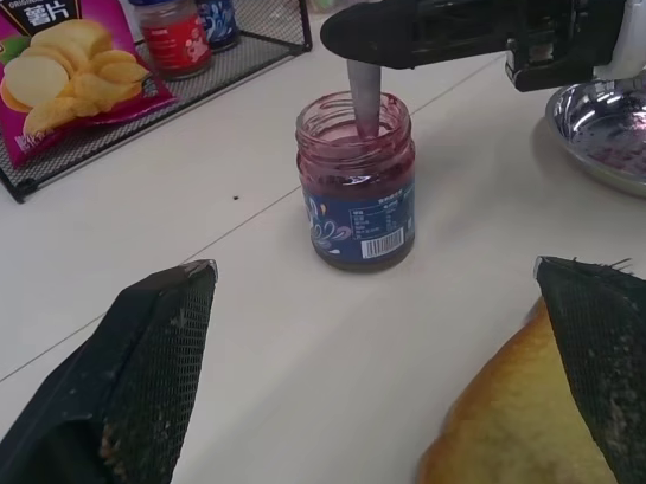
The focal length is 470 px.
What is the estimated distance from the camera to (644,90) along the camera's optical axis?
1.008ft

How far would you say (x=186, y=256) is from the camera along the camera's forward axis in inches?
11.01

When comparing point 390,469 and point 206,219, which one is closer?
point 390,469

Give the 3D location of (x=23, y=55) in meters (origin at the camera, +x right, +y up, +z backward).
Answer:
(-0.204, 0.128, -0.322)

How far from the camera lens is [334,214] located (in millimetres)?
222

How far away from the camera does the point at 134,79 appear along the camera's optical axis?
382mm

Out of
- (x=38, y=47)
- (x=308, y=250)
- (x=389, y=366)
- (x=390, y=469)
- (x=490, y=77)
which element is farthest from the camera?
(x=490, y=77)

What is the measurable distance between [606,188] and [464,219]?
88mm

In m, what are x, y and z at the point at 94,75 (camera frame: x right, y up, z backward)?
(-0.171, 0.126, -0.354)

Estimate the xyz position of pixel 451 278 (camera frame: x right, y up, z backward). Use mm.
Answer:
(66, -19, -241)

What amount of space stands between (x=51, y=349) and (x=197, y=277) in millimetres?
194

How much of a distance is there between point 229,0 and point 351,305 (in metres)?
0.38

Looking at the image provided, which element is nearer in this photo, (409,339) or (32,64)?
(409,339)

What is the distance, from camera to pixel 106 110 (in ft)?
1.25

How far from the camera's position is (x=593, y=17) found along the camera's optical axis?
0.549 ft

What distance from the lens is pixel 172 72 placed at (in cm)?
45.1

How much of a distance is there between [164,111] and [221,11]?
13.9 centimetres

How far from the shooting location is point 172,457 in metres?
0.08

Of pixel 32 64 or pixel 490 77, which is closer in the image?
pixel 32 64

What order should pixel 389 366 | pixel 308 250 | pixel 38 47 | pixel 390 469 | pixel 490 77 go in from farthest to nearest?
pixel 490 77, pixel 38 47, pixel 308 250, pixel 389 366, pixel 390 469

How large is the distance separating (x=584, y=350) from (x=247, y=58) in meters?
0.46

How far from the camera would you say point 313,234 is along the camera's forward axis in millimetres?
250

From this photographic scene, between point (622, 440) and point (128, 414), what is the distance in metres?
0.07
